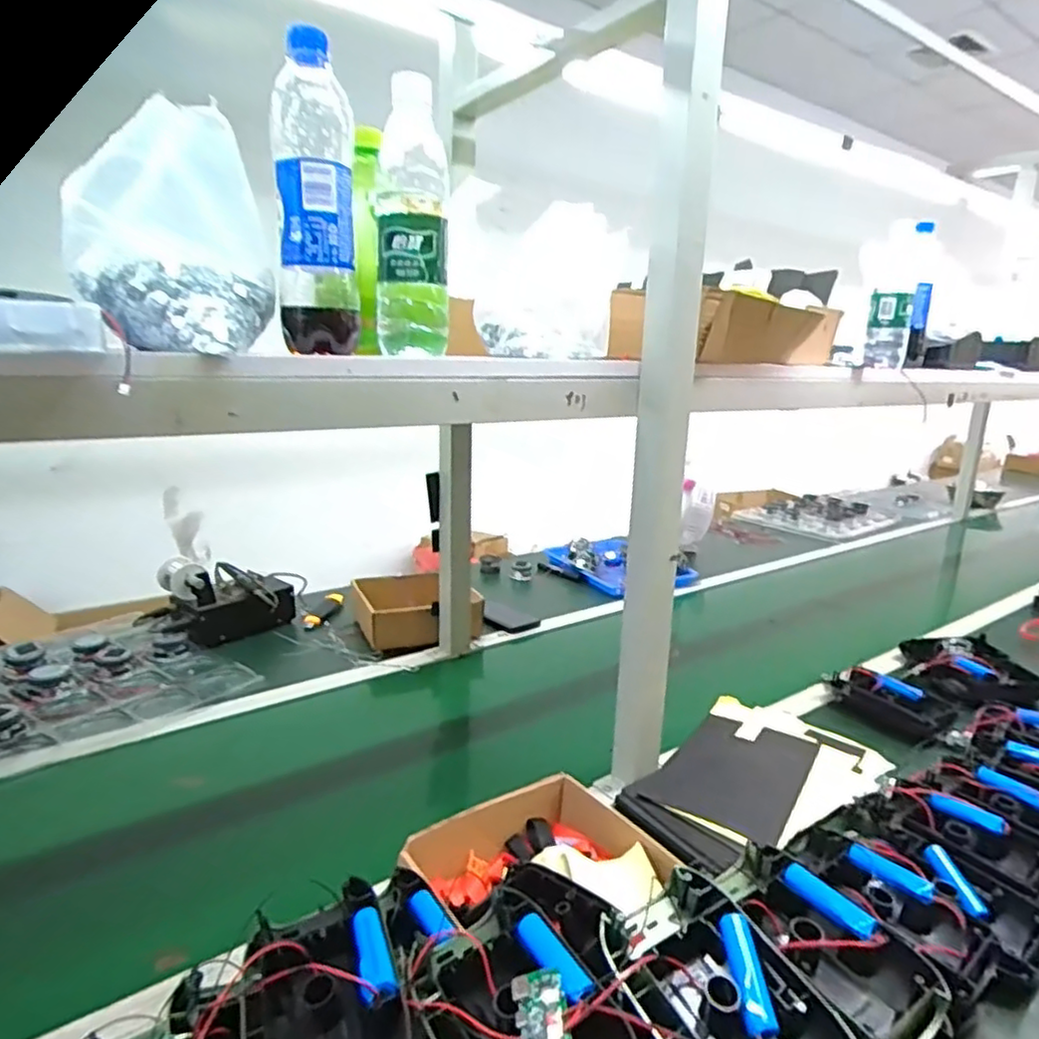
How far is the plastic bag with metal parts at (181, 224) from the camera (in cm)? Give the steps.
Opposite edges: (157, 93), (157, 351)
Physical span: about 19.4 cm
Span in the image = 351 - 93 = 258 px
Focal length: about 670 px
Depth = focal length * physical span / span in the image = 670 * 19.4 / 258 = 50.4 cm
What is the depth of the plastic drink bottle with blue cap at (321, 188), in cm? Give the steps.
Opposite edges: (308, 25), (318, 355)
Physical span: about 26.7 cm
Span in the image = sqrt((318 - 308)^2 + (355 - 25)^2) = 330 px
Depth = focal length * physical span / span in the image = 670 * 26.7 / 330 = 54.2 cm
